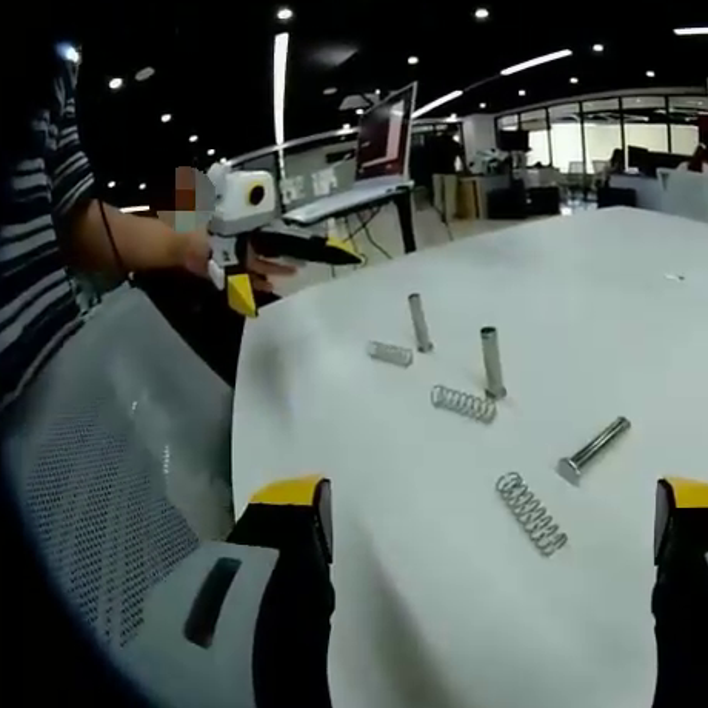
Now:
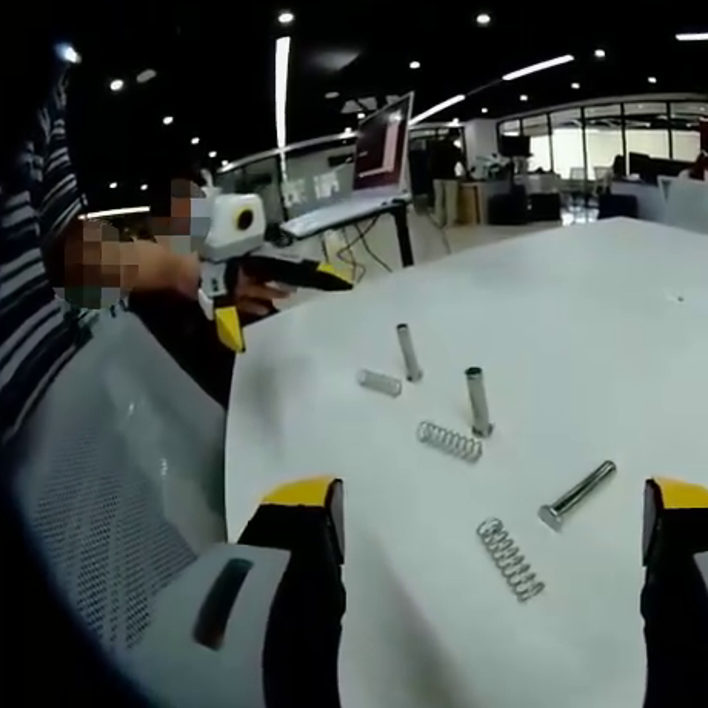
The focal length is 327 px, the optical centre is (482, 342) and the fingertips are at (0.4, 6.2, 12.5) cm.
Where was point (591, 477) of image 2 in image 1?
[606, 431]
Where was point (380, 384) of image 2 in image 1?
[391, 355]
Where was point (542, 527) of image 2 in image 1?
[560, 482]
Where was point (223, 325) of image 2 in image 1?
[235, 291]
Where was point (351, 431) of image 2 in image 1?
[362, 400]
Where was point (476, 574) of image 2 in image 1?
[494, 532]
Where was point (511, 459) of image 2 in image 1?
[525, 419]
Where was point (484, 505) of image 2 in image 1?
[500, 462]
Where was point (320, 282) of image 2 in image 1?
[329, 256]
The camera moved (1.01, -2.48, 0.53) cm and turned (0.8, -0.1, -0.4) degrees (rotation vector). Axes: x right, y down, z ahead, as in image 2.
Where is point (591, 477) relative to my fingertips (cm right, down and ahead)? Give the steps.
In image 1: (606, 431)
Lens distortion: too large to triangulate
Depth by eye ≈ 18.8 cm
Right of the camera ≈ 7.0 cm
Down from the camera ≈ 8.6 cm
Offset = (right, down, depth) − fingertips = (7.0, 8.6, 18.8) − (0.4, 6.2, 12.5) = (6.6, 2.4, 6.3) cm
Between the fingers? no
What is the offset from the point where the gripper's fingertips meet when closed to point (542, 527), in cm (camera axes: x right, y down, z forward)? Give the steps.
In image 1: (560, 482)
Lens distortion: too large to triangulate
Depth by eye ≈ 16.9 cm
Right of the camera ≈ 3.6 cm
Down from the camera ≈ 10.9 cm
Offset = (right, down, depth) − fingertips = (3.6, 10.9, 16.9) − (0.4, 6.2, 12.5) = (3.2, 4.7, 4.4) cm
Between the fingers? no
